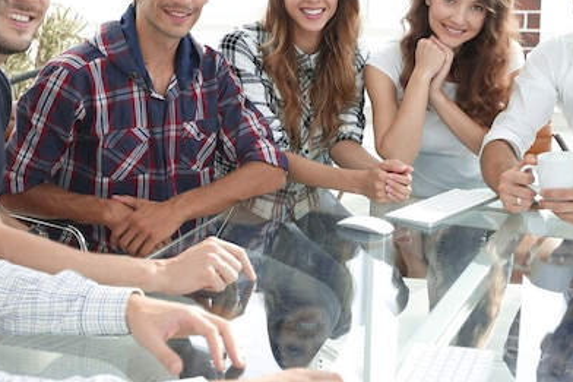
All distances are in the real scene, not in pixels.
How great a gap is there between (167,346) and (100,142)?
3.67ft

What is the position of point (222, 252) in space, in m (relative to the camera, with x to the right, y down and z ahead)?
(-0.11, 0.11, 1.66)

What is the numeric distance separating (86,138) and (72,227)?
25 cm

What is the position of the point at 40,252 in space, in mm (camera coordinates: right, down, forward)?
(-449, 111, 1755)

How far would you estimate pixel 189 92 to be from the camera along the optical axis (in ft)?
8.18

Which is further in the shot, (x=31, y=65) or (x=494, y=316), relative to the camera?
(x=31, y=65)

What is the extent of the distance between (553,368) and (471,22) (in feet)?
5.26

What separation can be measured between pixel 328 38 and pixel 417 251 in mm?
1140

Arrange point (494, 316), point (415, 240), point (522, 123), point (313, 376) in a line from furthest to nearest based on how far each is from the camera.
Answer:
point (522, 123)
point (415, 240)
point (494, 316)
point (313, 376)

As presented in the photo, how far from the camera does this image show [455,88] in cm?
292

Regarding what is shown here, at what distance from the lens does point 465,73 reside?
9.60ft

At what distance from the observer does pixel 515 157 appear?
255 cm

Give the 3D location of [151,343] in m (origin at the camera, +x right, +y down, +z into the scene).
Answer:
(-0.20, 0.22, 1.39)

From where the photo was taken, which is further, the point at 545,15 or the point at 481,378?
the point at 545,15

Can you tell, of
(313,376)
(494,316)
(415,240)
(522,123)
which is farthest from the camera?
(522,123)

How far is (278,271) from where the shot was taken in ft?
5.98

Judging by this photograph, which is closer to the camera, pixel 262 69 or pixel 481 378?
pixel 481 378

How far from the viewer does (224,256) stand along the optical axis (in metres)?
1.66

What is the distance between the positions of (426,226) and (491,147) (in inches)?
22.8

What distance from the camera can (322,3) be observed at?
2.83 meters

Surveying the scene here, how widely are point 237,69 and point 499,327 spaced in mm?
1386

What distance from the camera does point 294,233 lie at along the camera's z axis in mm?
2047

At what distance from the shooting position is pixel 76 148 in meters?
2.47
